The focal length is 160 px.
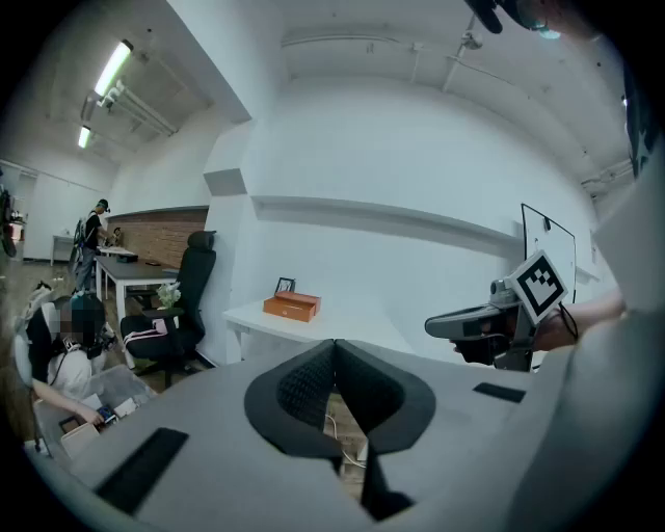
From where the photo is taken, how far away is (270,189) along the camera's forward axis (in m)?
1.250

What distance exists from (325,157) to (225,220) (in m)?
1.066

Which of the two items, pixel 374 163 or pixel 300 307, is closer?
pixel 300 307

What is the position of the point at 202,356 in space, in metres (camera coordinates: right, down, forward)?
(-1.331, 0.929, 1.178)

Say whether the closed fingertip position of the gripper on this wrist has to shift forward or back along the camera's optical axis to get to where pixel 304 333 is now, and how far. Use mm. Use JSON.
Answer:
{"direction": "forward", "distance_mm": 560}

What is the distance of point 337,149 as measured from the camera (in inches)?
47.35

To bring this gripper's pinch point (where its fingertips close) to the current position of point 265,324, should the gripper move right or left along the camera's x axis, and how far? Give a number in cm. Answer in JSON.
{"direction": "left", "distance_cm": 33.0}

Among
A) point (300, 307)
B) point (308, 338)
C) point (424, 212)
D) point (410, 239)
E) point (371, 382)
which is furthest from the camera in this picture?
point (410, 239)

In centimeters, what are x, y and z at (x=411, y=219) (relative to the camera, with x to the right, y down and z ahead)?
(70.0, -40.9, 129.0)

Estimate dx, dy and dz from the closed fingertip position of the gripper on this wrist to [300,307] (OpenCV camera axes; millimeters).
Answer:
(-216, 211, 855)

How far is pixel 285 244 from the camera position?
4.573 feet

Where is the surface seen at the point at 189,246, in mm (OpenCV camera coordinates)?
(-1361, -176, 1174)

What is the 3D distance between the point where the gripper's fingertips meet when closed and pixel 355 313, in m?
1.099

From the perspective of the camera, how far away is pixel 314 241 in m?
1.367

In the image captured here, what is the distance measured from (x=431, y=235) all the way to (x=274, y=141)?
175.9 cm

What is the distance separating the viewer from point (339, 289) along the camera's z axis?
4.317 ft

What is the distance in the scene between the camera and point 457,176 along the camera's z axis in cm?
109.0

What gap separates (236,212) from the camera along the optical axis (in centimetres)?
124.4

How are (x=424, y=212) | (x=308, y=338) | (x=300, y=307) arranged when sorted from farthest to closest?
(x=424, y=212), (x=300, y=307), (x=308, y=338)

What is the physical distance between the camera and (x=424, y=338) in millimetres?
1207

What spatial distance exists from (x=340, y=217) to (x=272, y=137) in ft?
3.667

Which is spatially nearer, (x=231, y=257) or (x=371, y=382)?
(x=371, y=382)

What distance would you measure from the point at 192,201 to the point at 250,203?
0.988 meters

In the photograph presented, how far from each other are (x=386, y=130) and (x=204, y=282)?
206.4 centimetres

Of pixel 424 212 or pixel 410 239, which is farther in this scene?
pixel 410 239

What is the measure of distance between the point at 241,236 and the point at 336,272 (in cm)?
89.6

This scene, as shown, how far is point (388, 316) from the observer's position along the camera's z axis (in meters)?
1.257
